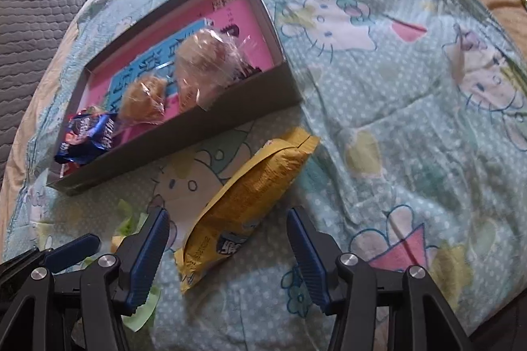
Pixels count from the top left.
the yellow packet @ (231, 215) measured width (centimeters) ... 2.8
depth reading for the yellow packet @ (231, 215) (centimeters) ... 12.5
